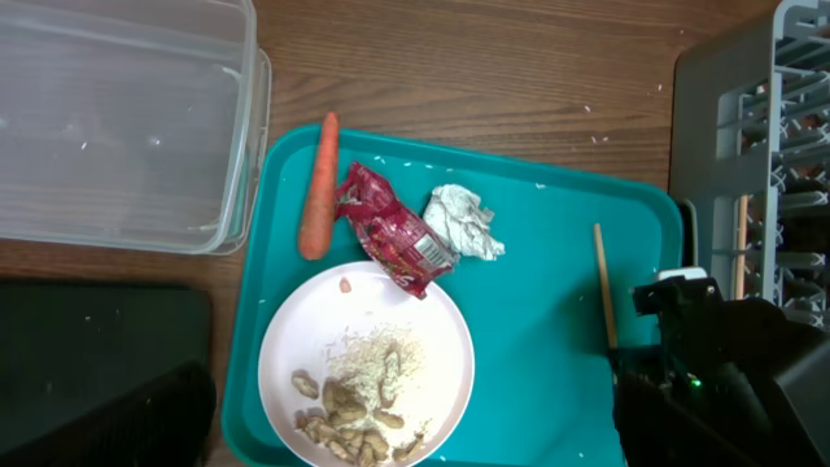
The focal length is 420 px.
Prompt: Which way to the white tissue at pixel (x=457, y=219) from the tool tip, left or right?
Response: Should be right.

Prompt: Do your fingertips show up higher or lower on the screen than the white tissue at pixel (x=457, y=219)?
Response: The fingertips are lower in the picture.

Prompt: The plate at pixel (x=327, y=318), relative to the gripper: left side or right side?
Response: Pretty sure it's left.

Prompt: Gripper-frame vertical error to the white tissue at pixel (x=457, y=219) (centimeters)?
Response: It's 7.7 centimeters down.

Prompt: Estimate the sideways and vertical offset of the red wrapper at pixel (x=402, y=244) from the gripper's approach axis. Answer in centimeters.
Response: Move 1.1 centimeters to the left and 10.0 centimeters down.

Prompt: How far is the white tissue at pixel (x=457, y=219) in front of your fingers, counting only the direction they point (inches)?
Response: Around 10.3 inches to go.

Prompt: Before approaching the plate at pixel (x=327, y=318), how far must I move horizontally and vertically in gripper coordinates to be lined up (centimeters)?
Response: The alignment correction needed for the plate at pixel (x=327, y=318) in the end effector's frame is 7.8 centimeters to the left and 16.0 centimeters down.

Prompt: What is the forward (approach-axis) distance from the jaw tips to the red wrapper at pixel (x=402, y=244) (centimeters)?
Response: Still 26.0 centimeters.

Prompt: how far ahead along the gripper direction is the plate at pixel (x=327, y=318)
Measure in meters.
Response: 0.234 meters ahead.

